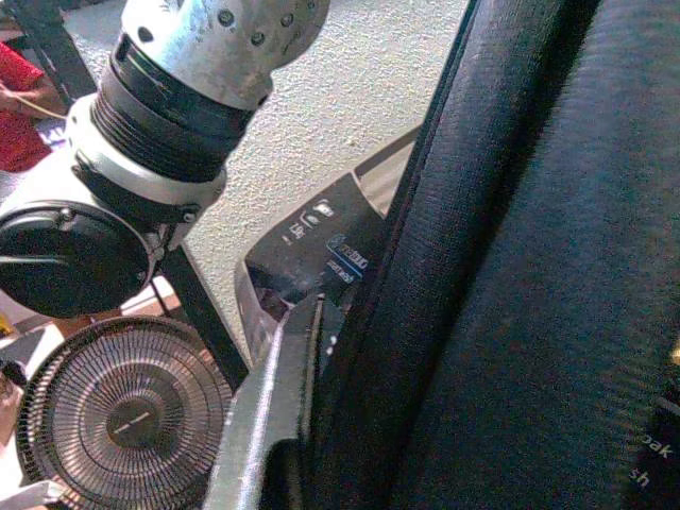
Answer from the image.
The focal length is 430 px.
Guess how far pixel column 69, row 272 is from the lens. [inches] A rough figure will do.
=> Around 7 in.
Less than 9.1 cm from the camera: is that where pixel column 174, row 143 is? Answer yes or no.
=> No.
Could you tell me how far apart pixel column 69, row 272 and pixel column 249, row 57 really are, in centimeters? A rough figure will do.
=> Around 11 cm.
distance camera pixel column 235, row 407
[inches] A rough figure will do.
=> Around 3 in.
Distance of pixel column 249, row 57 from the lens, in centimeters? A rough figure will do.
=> Around 16 cm.
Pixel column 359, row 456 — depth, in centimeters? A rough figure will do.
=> Around 8 cm.
